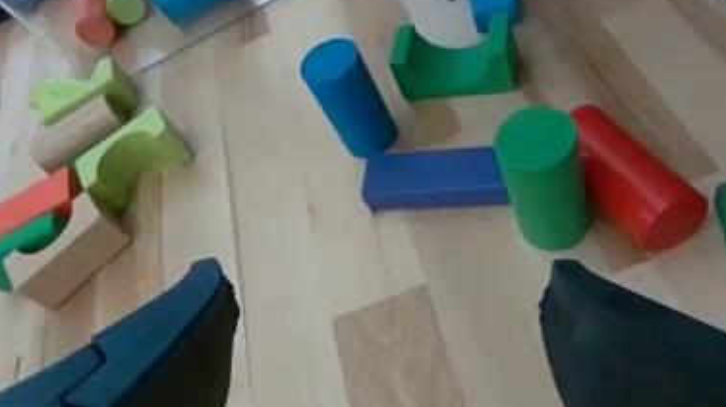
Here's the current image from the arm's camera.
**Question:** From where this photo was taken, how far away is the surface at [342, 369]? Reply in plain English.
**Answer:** Looks like 27.0 cm.

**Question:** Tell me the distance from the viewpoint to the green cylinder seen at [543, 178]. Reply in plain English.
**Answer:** Estimated at 22.6 cm.

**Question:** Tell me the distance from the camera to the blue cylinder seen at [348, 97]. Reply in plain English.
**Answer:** 29.4 cm from the camera.

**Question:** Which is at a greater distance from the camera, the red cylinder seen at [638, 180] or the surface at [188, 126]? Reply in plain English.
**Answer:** The surface at [188, 126] is the more distant one.

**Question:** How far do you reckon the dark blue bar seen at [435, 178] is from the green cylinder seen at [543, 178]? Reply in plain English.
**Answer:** Around 7.2 cm, point to point.

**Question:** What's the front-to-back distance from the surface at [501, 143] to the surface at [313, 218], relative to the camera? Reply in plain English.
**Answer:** Just about 8.8 cm.

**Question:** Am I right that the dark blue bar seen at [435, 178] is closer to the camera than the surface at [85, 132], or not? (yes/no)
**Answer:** yes

